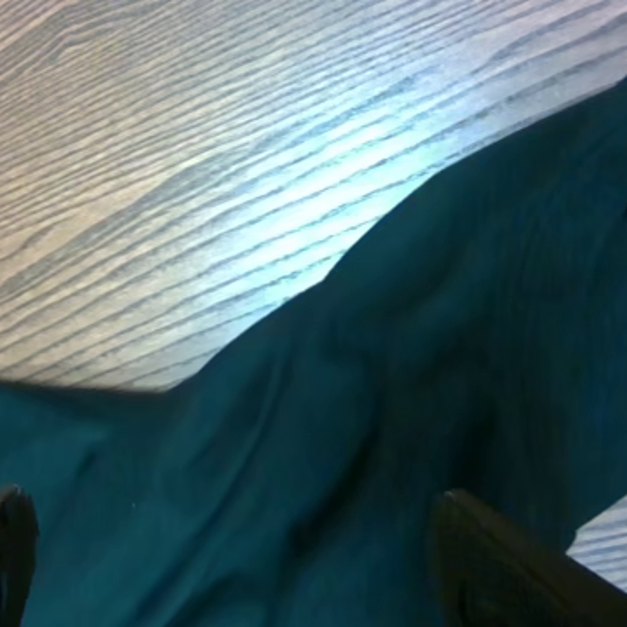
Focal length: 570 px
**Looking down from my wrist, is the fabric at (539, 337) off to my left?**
No

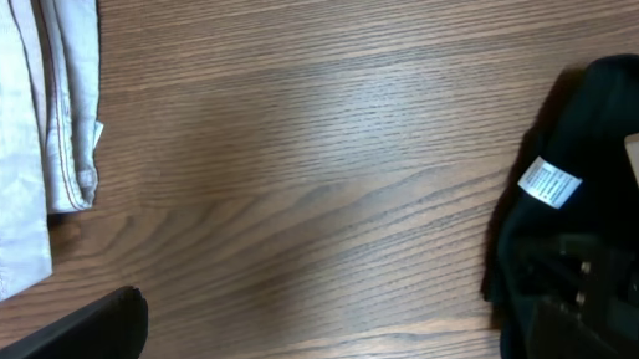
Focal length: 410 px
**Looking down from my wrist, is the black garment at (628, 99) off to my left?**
No

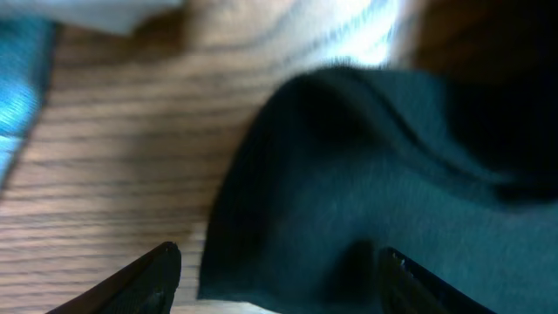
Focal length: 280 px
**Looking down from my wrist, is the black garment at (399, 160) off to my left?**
No

